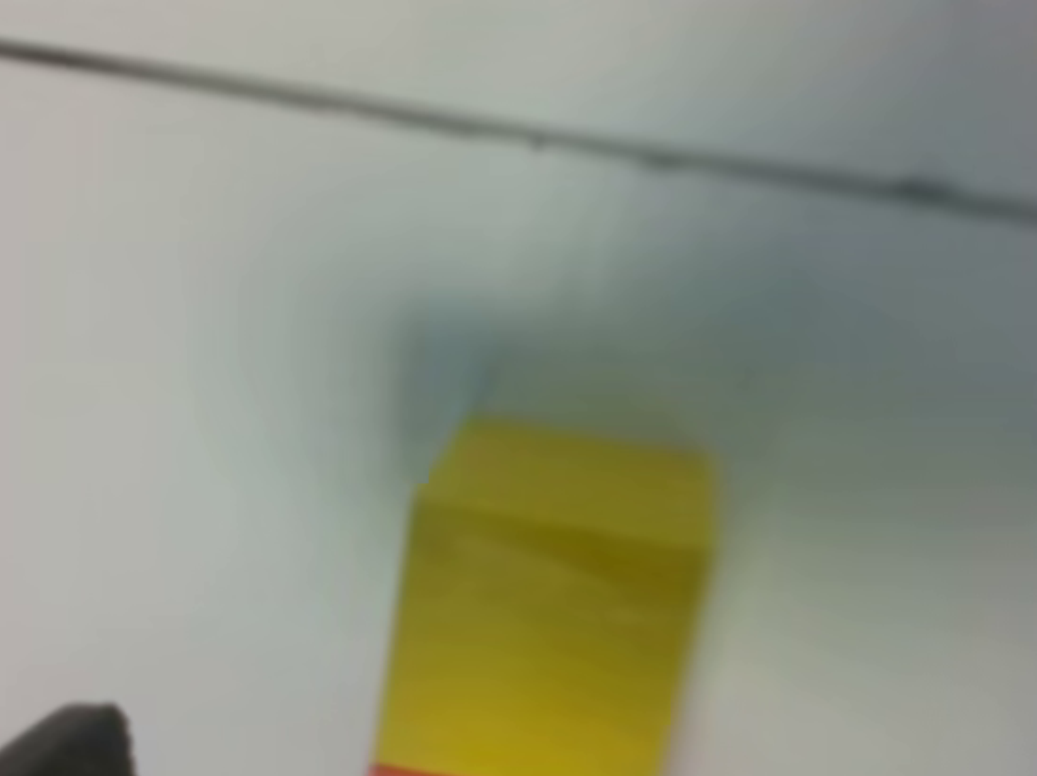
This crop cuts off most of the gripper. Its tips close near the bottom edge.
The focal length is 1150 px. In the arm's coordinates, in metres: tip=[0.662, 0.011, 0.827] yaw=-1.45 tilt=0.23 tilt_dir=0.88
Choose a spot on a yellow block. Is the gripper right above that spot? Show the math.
Yellow block: at (560, 548)
Spot straight below the gripper: (603, 627)
Error right in the picture ≈ -0.006 m
Error up in the picture ≈ 0.011 m
Picture right, in the arm's axes = (cos(yaw), sin(yaw)) = (cos(-1.45), sin(-1.45)) = (0.121, -0.993)
Picture up, in the arm's axes = (-sin(yaw), cos(yaw)) = (0.993, 0.121)
Move = error right × picture right + error up × picture up = -0.006 × (0.121, -0.993) + 0.011 × (0.993, 0.121) = (0.010, 0.007) m
Target = tip + move = (0.662, 0.011) + (0.010, 0.007) = (0.672, 0.018) m
Distance to move = √(0.010² + 0.007²) = 0.012 m
Lined up (within 0.02 m)? 0.012 < 0.02, so yes
